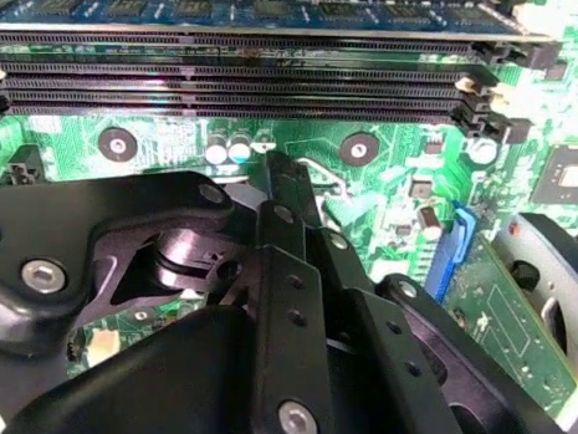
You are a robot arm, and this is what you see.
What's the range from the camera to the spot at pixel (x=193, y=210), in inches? Roughly 3.9 in
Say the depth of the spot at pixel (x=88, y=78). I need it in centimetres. Roughly 13.1 cm
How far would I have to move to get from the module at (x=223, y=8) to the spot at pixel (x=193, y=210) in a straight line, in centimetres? Roughly 4.7 cm
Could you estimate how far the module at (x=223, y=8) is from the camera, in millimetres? Roughly 110 mm
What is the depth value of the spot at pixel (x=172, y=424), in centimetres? Roughly 6.2 cm
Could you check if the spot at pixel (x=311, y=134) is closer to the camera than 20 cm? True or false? True
